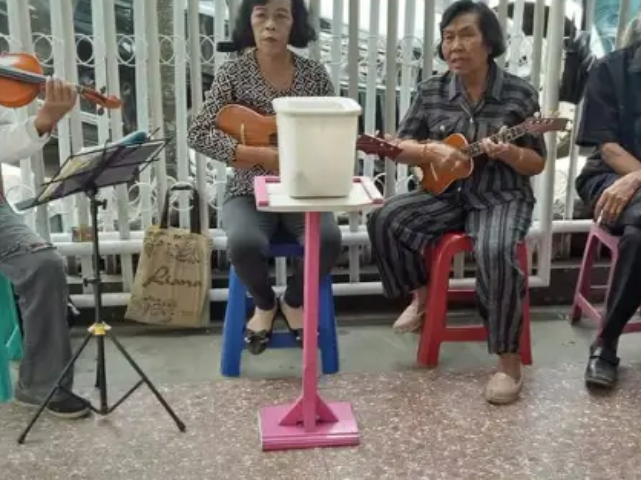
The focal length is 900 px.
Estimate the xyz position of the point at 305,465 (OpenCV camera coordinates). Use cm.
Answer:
(-4, 61, 245)

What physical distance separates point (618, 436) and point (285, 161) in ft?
4.15

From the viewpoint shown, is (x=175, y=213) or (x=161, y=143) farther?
(x=175, y=213)

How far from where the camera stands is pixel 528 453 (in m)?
2.51

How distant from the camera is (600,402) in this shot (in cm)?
280

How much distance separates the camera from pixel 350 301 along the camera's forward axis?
3500 millimetres

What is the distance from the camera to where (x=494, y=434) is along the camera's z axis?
8.54ft

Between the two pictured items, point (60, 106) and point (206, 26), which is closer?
point (60, 106)

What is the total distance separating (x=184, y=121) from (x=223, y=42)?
341 mm

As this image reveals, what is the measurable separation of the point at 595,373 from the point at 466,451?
0.62 m

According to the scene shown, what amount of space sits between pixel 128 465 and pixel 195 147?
3.40 feet

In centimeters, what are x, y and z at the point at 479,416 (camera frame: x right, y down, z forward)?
(48, 53, 271)

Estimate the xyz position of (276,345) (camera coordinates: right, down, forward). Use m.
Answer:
(-0.15, 0.36, 3.08)

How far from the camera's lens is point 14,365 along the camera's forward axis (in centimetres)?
307

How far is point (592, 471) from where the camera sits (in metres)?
2.42

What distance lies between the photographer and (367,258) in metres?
3.55

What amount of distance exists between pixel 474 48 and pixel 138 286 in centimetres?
141

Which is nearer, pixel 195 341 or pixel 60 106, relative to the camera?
pixel 60 106

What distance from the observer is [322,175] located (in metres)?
2.29

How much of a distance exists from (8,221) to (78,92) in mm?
494

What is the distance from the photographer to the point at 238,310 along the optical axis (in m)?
2.96
